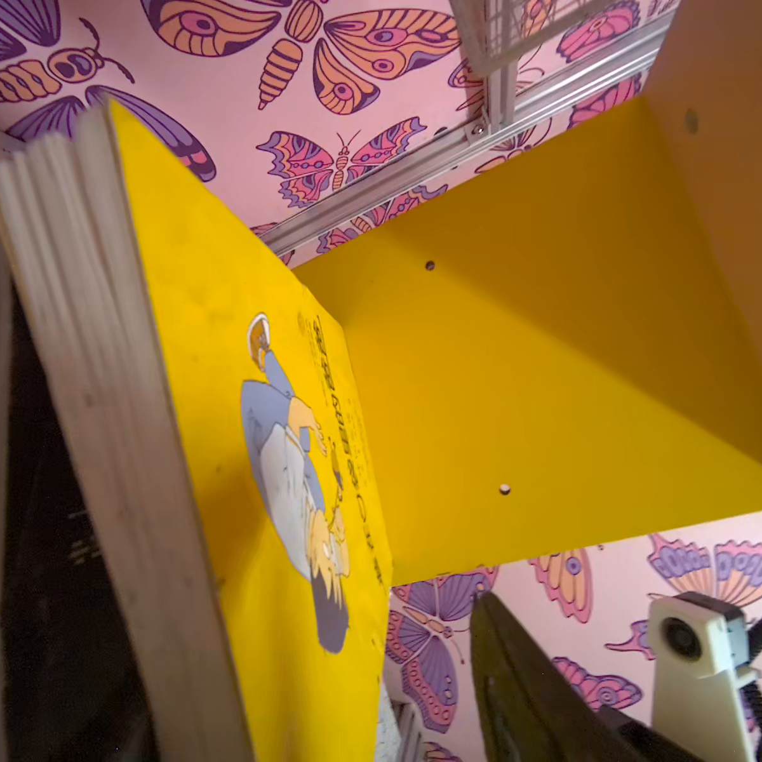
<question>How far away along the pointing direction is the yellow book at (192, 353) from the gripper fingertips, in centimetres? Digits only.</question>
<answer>1.1</answer>
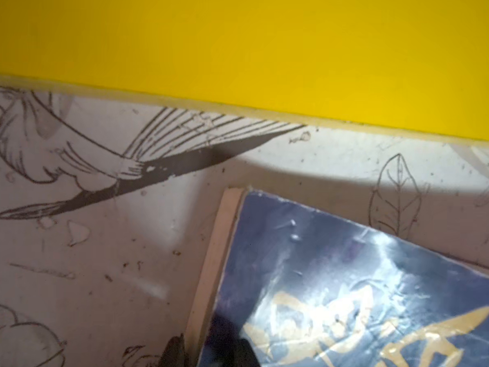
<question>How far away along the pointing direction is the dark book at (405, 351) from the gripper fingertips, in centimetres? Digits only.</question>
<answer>1.0</answer>
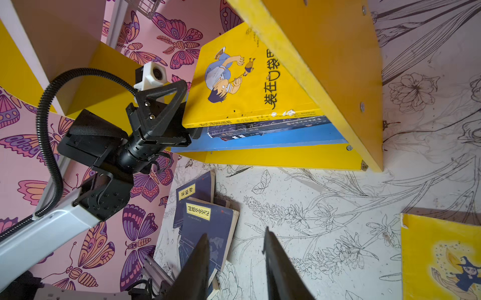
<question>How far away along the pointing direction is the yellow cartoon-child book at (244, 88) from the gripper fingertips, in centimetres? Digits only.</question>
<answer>15.7</answer>
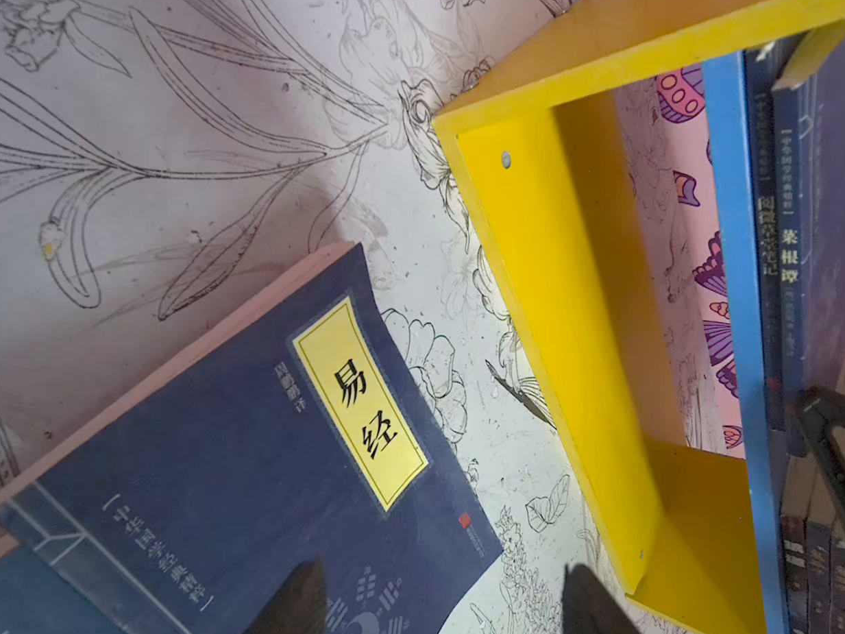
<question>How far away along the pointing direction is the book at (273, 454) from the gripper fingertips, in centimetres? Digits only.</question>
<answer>7.0</answer>
